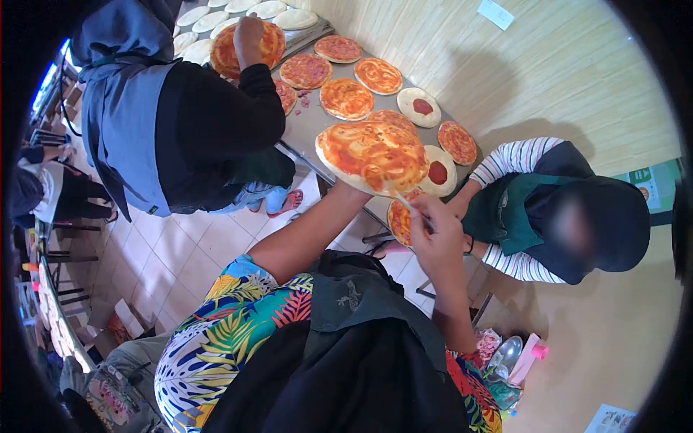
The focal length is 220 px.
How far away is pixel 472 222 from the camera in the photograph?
2.469 ft

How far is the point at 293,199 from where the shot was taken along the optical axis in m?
1.321

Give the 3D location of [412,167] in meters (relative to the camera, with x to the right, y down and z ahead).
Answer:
(0.101, -0.098, 0.346)

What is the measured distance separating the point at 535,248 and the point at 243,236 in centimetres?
141.9

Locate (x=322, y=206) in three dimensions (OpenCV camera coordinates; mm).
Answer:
(-45, -34, 349)

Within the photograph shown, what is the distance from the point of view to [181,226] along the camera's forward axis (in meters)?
1.179

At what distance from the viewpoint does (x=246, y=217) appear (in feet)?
4.236

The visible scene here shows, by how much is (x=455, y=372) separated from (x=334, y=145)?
371 millimetres

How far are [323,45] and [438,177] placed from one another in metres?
0.749

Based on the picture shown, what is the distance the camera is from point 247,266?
31.0cm

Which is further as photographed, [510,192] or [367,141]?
[510,192]

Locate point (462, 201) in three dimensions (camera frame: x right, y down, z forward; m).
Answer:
(0.353, -0.084, 0.634)

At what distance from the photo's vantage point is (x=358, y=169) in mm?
317

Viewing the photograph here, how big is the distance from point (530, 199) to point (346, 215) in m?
0.476

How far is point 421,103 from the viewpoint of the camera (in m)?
0.769

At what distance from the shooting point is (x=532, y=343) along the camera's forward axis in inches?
29.19

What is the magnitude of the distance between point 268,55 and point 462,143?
78.3 centimetres

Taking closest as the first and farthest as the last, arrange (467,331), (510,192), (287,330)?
(287,330)
(467,331)
(510,192)

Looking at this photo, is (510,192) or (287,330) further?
(510,192)

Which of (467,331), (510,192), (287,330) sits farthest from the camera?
(510,192)

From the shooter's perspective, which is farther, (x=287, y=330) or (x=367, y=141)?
(x=367, y=141)

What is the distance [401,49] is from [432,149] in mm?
452

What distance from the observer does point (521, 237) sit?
487mm
